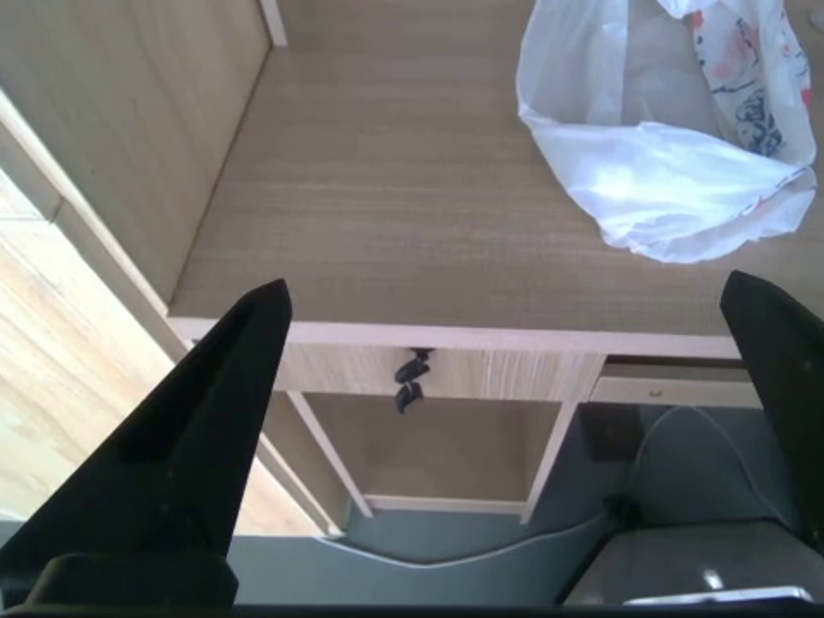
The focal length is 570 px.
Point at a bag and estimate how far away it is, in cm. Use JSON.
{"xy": [658, 155], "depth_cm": 36.9}
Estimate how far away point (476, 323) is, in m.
0.385
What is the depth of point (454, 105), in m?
0.513
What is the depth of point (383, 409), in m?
0.989
